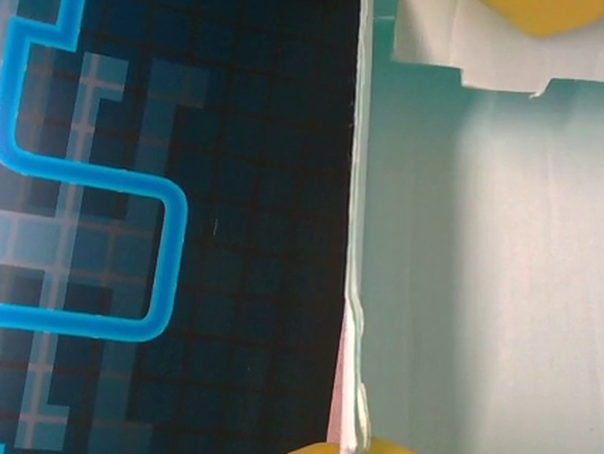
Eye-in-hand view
Prompt: Distance of the spot at pixel (197, 450) from the lens? Reply in plain English.
Response: The spot at pixel (197, 450) sits about 43.4 centimetres away.

Prompt: For this image, determine the depth of the spot at pixel (239, 99). Reply in plain English.
Response: I'd estimate 47.4 centimetres.

Prompt: If you measured straight from the spot at pixel (92, 453) to the spot at pixel (239, 99) with a ruler, what would you get? Reply in plain English.
Response: It comes to 30.5 centimetres.

